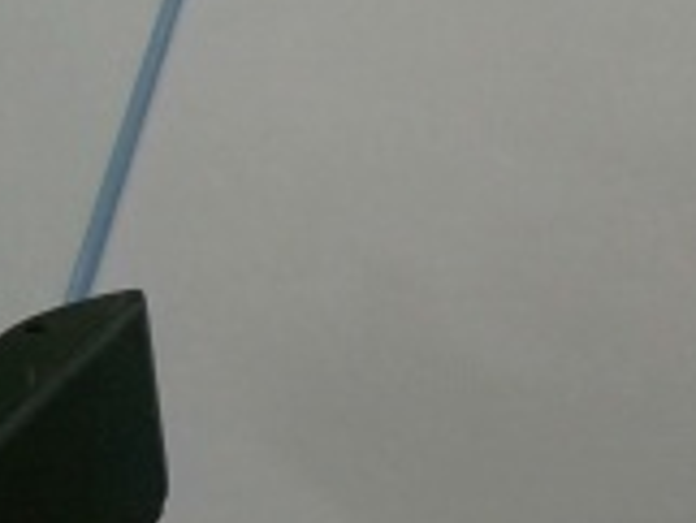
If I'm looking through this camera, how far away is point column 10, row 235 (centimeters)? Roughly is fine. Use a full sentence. The depth of point column 10, row 235 is 26 centimeters.
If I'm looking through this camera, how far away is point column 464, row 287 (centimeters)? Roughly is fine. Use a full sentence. The depth of point column 464, row 287 is 22 centimeters.
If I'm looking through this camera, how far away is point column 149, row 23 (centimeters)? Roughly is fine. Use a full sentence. The depth of point column 149, row 23 is 30 centimeters.
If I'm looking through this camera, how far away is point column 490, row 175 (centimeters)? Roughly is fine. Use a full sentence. The depth of point column 490, row 175 is 23 centimeters.
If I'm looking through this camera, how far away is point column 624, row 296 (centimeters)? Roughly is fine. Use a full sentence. The depth of point column 624, row 296 is 20 centimeters.
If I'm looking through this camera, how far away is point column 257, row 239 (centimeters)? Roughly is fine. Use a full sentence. The depth of point column 257, row 239 is 24 centimeters.
